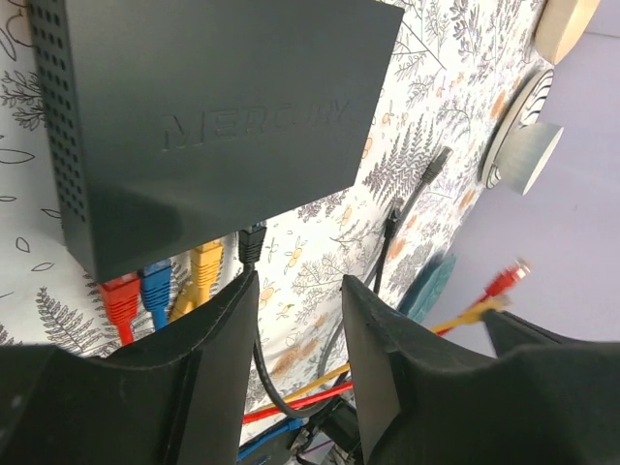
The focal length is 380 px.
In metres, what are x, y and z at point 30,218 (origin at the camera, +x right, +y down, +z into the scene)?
(-0.091, -0.006, 0.125)

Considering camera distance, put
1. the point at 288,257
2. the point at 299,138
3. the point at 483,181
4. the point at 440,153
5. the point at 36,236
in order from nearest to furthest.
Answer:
the point at 36,236
the point at 299,138
the point at 288,257
the point at 440,153
the point at 483,181

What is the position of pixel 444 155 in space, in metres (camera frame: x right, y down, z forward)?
(0.148, -0.084, 0.395)

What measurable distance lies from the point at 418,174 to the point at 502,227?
1.467 feet

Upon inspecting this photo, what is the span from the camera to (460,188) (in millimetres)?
582

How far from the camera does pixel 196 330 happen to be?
88 millimetres

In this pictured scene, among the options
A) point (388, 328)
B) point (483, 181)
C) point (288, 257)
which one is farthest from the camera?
point (483, 181)

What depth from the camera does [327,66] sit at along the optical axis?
0.534ft

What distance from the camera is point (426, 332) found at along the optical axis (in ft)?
0.29

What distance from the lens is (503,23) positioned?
1.228ft

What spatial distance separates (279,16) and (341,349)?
446 millimetres

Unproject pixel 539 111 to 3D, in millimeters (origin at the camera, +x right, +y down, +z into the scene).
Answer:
(424, -222, 672)

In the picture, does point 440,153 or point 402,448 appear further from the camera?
point 440,153

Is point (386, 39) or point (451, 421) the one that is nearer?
point (451, 421)

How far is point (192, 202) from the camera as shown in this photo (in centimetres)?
14.2

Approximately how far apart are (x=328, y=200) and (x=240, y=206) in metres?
0.12

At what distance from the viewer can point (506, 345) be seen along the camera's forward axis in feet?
1.06

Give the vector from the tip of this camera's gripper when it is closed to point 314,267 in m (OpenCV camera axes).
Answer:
(0.011, 0.008, 0.166)

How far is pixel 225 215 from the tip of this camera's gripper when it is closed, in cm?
4.2

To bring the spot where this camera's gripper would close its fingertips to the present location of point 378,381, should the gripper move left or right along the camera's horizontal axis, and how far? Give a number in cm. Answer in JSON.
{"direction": "right", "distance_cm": 1.7}

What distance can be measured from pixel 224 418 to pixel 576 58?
894 millimetres

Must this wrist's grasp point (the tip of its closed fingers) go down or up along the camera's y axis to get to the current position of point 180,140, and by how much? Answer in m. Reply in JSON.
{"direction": "up", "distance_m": 0.049}

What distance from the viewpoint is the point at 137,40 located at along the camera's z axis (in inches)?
3.90

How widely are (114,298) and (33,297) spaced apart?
2.8cm

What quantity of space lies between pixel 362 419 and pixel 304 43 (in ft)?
0.43

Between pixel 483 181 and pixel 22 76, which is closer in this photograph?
pixel 22 76

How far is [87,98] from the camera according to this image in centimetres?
9.7
